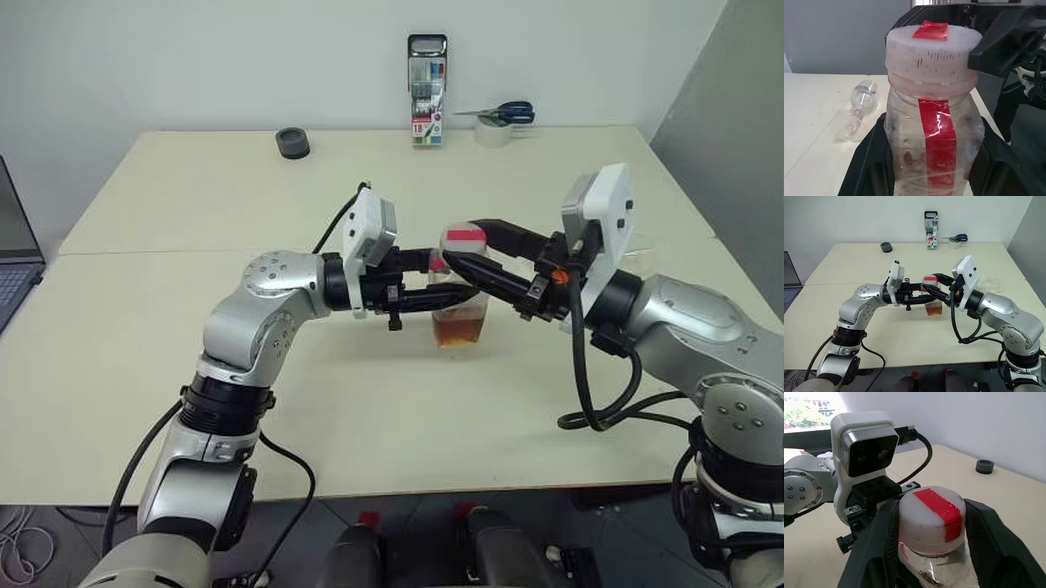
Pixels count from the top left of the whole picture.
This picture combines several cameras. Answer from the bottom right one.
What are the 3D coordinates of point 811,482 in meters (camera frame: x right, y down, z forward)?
(-0.128, -0.009, 0.208)

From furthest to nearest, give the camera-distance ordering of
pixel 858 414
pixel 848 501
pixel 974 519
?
1. pixel 848 501
2. pixel 858 414
3. pixel 974 519

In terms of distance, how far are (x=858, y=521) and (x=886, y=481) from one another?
0.050 meters

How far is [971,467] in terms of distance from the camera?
26.21 inches

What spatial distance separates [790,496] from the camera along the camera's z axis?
210mm

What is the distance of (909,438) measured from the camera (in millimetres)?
170

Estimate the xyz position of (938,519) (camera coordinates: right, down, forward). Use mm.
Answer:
(11, 14, 82)

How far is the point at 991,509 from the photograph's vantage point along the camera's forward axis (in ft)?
0.260

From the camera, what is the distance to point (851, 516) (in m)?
0.144

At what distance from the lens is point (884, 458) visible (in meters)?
0.155

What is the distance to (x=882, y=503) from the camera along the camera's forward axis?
15.5 cm

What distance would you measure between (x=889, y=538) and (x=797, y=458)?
0.222 m

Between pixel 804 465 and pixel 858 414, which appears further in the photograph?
pixel 804 465

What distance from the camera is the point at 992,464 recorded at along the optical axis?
622 mm

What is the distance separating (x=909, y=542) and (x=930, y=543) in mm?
12

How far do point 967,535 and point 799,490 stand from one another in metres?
0.208

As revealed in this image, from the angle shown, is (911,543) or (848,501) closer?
(911,543)
